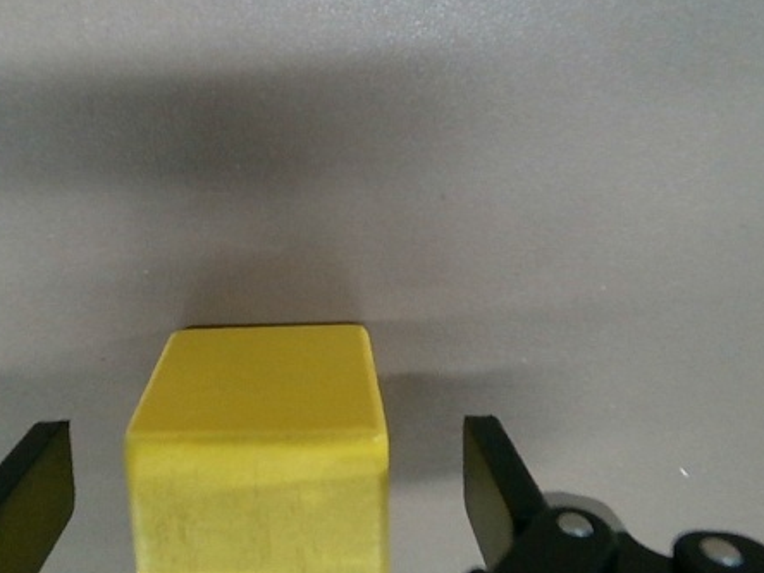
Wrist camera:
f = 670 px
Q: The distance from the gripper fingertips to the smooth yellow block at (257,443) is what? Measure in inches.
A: roughly 1.8 in
